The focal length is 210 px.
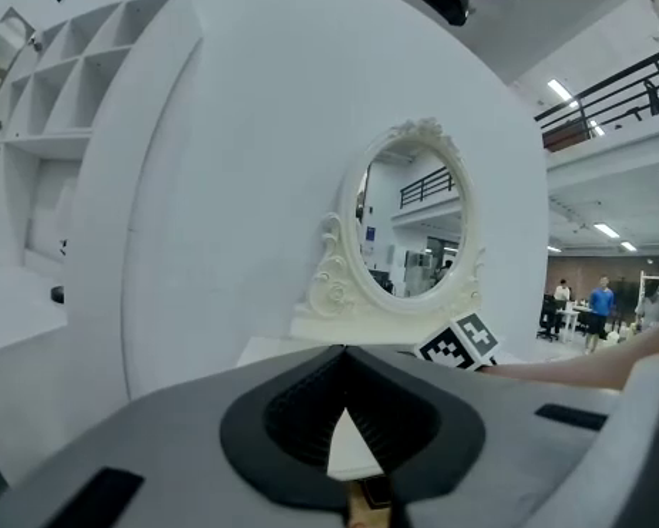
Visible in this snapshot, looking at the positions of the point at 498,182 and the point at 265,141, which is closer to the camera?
the point at 265,141

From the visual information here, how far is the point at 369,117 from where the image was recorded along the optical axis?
26.42 inches

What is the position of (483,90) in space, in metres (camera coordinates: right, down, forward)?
(0.783, -0.880, 0.738)

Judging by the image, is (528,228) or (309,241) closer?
(309,241)

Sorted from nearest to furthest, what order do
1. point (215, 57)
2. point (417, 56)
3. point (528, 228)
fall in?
point (215, 57) < point (417, 56) < point (528, 228)

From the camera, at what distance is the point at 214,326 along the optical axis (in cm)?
66.3

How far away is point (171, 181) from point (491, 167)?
4.210 feet

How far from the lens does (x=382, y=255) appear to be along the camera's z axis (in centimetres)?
70.2

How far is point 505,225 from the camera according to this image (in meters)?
0.779

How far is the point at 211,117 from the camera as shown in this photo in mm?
608

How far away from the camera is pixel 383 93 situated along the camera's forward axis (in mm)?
670

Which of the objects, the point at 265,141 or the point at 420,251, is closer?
the point at 265,141

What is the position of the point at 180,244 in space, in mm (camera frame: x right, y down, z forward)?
(-489, -56, 632)

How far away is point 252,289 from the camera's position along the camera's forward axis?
0.670 metres

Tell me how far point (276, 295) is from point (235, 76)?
2.689ft

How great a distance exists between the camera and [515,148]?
78.3 cm

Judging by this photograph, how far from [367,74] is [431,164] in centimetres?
44.8

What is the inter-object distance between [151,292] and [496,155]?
1.507 metres

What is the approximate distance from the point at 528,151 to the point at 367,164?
1.009m

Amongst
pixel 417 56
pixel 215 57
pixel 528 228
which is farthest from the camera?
pixel 528 228

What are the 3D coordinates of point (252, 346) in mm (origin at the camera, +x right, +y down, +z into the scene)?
(-226, 245, 608)

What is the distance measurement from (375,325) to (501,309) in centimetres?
63.7

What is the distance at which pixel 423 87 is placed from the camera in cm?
68.9
